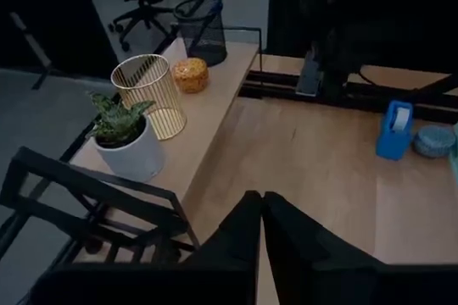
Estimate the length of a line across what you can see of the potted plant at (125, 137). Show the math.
True span ~ 7.7 cm
Edges: (90, 136), (156, 138)
Span in the image = sqrt((156 - 90)**2 + (138 - 136)**2) = 66 px
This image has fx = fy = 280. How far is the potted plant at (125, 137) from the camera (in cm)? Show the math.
Depth = focal length * true span / span in the image = 280 * 7.7 / 66 = 32.7 cm
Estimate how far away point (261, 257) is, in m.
0.44
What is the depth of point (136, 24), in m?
2.49
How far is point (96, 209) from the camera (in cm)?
49.5
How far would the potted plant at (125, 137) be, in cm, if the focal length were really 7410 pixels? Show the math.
Depth = focal length * true span / span in the image = 7410 * 7.7 / 66 = 864.5 cm
